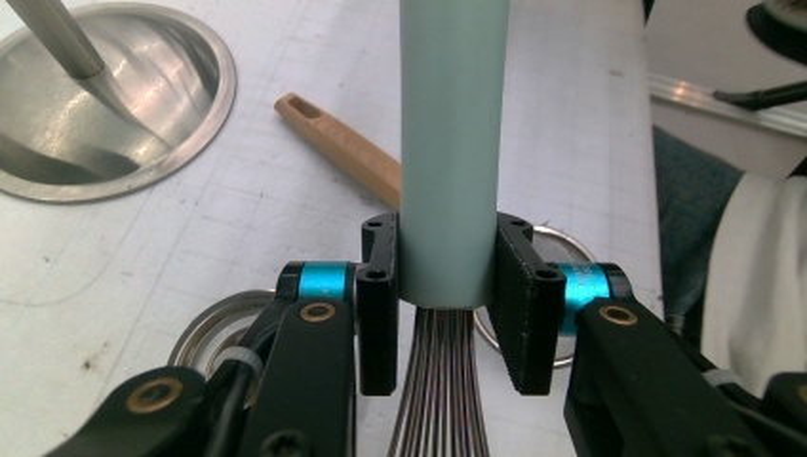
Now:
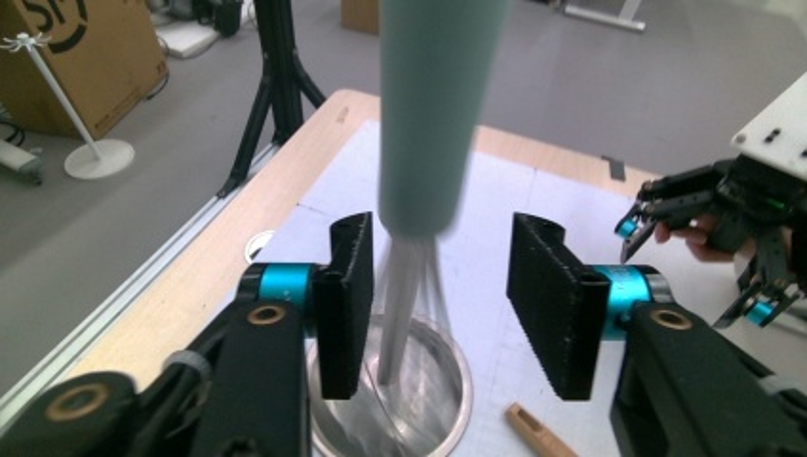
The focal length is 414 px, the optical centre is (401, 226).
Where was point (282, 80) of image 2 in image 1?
out of view
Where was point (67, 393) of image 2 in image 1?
on the gripper
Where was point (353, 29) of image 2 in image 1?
out of view
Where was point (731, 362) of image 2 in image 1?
on the gripper
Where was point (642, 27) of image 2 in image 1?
out of view
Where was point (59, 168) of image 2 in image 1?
out of view
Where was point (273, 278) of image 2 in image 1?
on the gripper
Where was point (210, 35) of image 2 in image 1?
out of view
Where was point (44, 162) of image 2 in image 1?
out of view
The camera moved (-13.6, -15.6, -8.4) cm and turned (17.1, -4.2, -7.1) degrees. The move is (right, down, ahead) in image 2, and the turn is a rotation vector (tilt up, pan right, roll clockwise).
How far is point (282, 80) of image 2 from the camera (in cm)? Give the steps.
Same point in image 1: out of view, so can't triangulate
Estimated depth ≈ 125.5 cm
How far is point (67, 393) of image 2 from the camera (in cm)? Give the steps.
Same point in image 1: it moves with the camera, so can't triangulate
Estimated depth ≈ 5.3 cm
